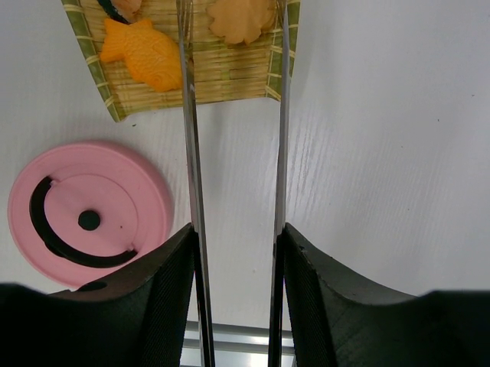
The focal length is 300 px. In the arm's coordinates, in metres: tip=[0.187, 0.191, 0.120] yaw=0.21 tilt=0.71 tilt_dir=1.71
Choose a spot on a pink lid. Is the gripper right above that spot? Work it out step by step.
Pink lid: pixel (90, 208)
Spot straight below the gripper: (230, 188)
Offset right in the image: about -0.111 m
Offset up in the image: about -0.013 m
Image right, in the arm's axes = (cos(yaw), sin(yaw)) = (cos(0.21), sin(0.21)) = (0.978, 0.208)
Image up, in the arm's axes = (-sin(yaw), cos(yaw)) = (-0.208, 0.978)
Move = offset right * image right + offset up * image up = -0.111 * (0.978, 0.208) + (-0.013) * (-0.208, 0.978) = (-0.106, -0.036) m
Target = tip + move = (0.187, 0.191) + (-0.106, -0.036) = (0.081, 0.155) m
Length of the move = sqrt((-0.106)^2 + (-0.036)^2) = 0.112 m
Lined up (within 0.02 m)? 0.112 >= 0.02, so no
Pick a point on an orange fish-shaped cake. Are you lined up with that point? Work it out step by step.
Orange fish-shaped cake: pixel (148, 51)
Spot straight below the gripper: (230, 188)
Offset right in the image: about -0.055 m
Offset up in the image: about 0.099 m
Image right, in the arm's axes = (cos(yaw), sin(yaw)) = (cos(0.21), sin(0.21)) = (0.978, 0.208)
Image up, in the arm's axes = (-sin(yaw), cos(yaw)) = (-0.208, 0.978)
Move = offset right * image right + offset up * image up = -0.055 * (0.978, 0.208) + 0.099 * (-0.208, 0.978) = (-0.074, 0.085) m
Target = tip + move = (0.187, 0.191) + (-0.074, 0.085) = (0.113, 0.276) m
Length of the move = sqrt((-0.074)^2 + 0.085^2) = 0.113 m
Lined up (within 0.02 m)? 0.113 >= 0.02, so no
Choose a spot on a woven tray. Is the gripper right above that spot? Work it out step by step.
Woven tray: pixel (240, 72)
Spot straight below the gripper: (230, 188)
Offset right in the image: about 0.006 m
Offset up in the image: about 0.090 m
Image right, in the arm's axes = (cos(yaw), sin(yaw)) = (cos(0.21), sin(0.21)) = (0.978, 0.208)
Image up, in the arm's axes = (-sin(yaw), cos(yaw)) = (-0.208, 0.978)
Move = offset right * image right + offset up * image up = 0.006 * (0.978, 0.208) + 0.090 * (-0.208, 0.978) = (-0.013, 0.089) m
Target = tip + move = (0.187, 0.191) + (-0.013, 0.089) = (0.174, 0.280) m
Length of the move = sqrt((-0.013)^2 + 0.089^2) = 0.090 m
Lined up (within 0.02 m)? 0.090 >= 0.02, so no
